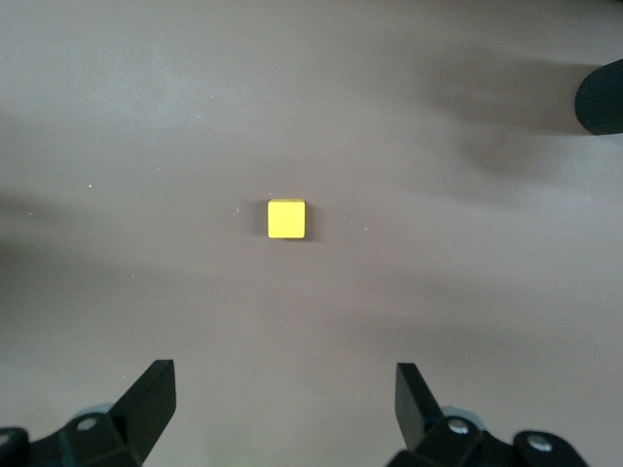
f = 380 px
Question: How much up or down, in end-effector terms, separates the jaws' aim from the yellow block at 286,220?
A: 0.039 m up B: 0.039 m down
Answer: A: 0.039 m up

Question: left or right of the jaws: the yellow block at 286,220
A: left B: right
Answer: A: left

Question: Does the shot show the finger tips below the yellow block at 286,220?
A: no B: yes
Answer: B: yes

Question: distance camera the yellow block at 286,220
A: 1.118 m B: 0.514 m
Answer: B: 0.514 m

